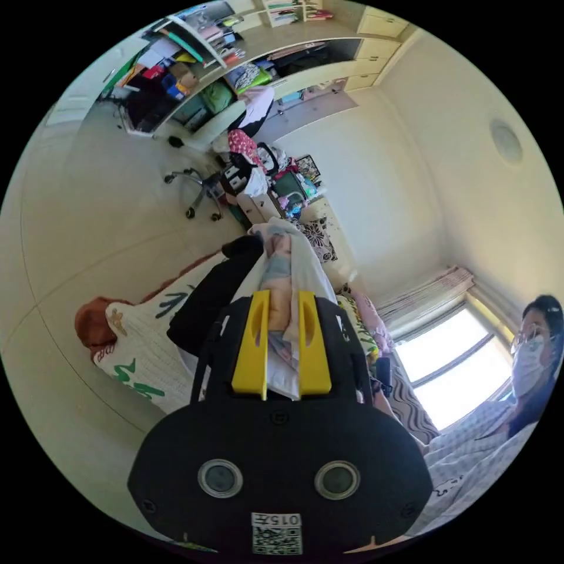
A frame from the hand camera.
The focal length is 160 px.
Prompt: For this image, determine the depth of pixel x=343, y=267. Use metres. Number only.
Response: 2.60

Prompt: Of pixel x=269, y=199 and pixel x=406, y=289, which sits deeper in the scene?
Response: pixel x=406, y=289

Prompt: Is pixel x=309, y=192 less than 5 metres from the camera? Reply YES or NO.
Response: YES

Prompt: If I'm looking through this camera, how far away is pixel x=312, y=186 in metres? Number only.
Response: 1.93

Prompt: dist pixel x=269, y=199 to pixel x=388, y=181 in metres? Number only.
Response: 1.86

